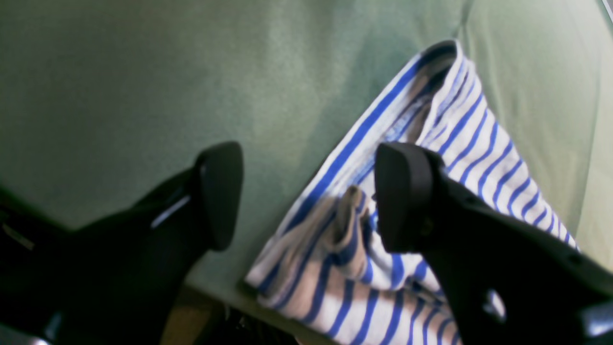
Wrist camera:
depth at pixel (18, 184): 3.8 in
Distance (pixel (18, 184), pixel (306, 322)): 5.2 in
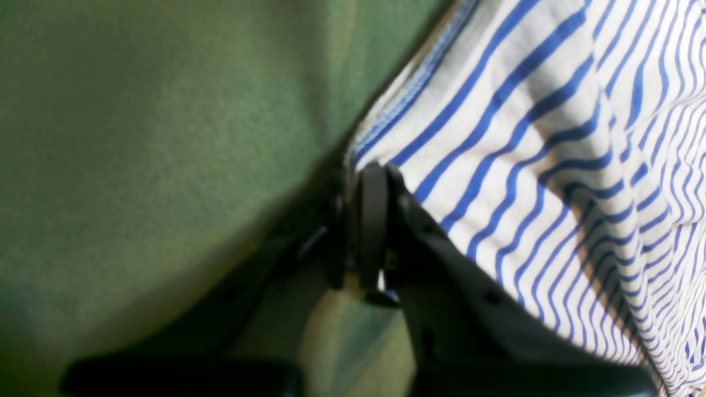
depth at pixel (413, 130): 4.8 in
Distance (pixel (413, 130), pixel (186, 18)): 3.3 in
